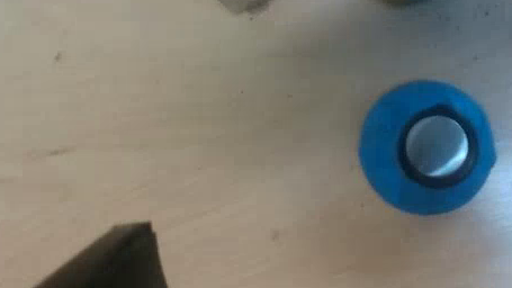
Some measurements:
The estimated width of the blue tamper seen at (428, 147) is 5.0 cm.
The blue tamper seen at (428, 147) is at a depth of 19.4 cm.
